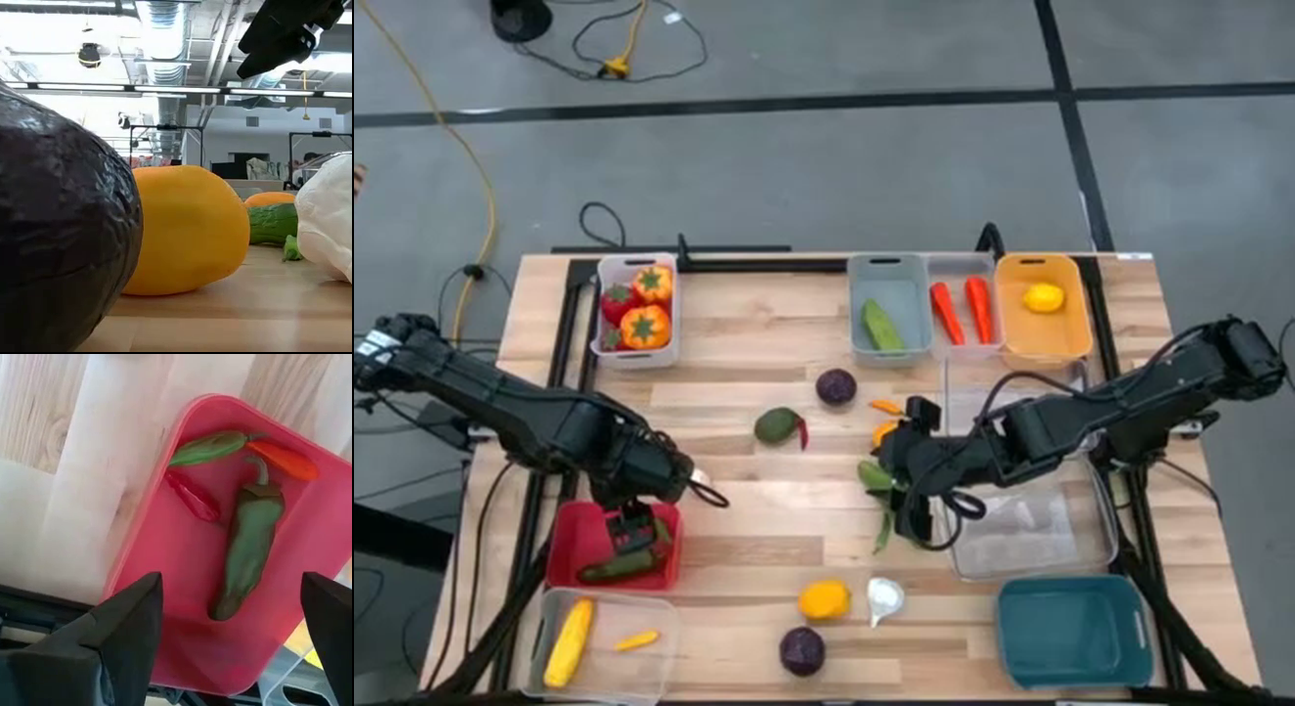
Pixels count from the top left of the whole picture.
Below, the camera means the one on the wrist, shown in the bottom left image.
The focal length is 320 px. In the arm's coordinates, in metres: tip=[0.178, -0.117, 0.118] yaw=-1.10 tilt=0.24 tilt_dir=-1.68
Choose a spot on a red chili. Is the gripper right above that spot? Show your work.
Red chili: at (193, 499)
Going straight down, the gripper lands at: (183, 481)
Gap right in the image ≈ 0.006 m
Gap up in the image ≈ -0.012 m
Image right, in the arm's axes = (cos(yaw), sin(yaw)) = (cos(-1.10), sin(-1.10)) = (0.454, -0.891)
Image up, in the arm's axes = (-sin(yaw), cos(yaw)) = (0.891, 0.454)
Move = gap right * image right + gap up * image up = 0.006 * (0.454, -0.891) + (-0.012) * (0.891, 0.454) = (-0.008, -0.011) m
New position = tip + move = (0.178, -0.117) + (-0.008, -0.011) = (0.170, -0.128) m
Distance to move = sqrt((-0.008)^2 + (-0.011)^2) = 0.014 m
Lined up (within 0.02 m)? 0.014 < 0.02, so yes
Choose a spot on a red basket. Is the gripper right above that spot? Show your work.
Red basket: at (171, 558)
Going straight down, the gripper lands at: (183, 481)
Gap right in the image ≈ -0.010 m
Gap up in the image ≈ -0.064 m
Image right, in the arm's axes = (cos(yaw), sin(yaw)) = (cos(-1.10), sin(-1.10)) = (0.454, -0.891)
Image up, in the arm's axes = (-sin(yaw), cos(yaw)) = (0.891, 0.454)
Move = gap right * image right + gap up * image up = -0.010 * (0.454, -0.891) + (-0.064) * (0.891, 0.454) = (-0.062, -0.020) m
New position = tip + move = (0.178, -0.117) + (-0.062, -0.020) = (0.116, -0.137) m
Distance to move = sqrt((-0.062)^2 + (-0.020)^2) = 0.065 m
Lined up (within 0.02 m)? 0.065 >= 0.02, so no
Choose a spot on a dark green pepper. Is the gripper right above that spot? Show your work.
Dark green pepper: at (245, 549)
Going straight down, the gripper lands at: (183, 481)
Gap right in the image ≈ 0.037 m
Gap up in the image ≈ -0.042 m
Image right, in the arm's axes = (cos(yaw), sin(yaw)) = (cos(-1.10), sin(-1.10)) = (0.454, -0.891)
Image up, in the arm's axes = (-sin(yaw), cos(yaw)) = (0.891, 0.454)
Move = gap right * image right + gap up * image up = 0.037 * (0.454, -0.891) + (-0.042) * (0.891, 0.454) = (-0.021, -0.052) m
New position = tip + move = (0.178, -0.117) + (-0.021, -0.052) = (0.157, -0.169) m
Distance to move = sqrt((-0.021)^2 + (-0.052)^2) = 0.056 m
Lined up (within 0.02 m)? 0.056 >= 0.02, so no
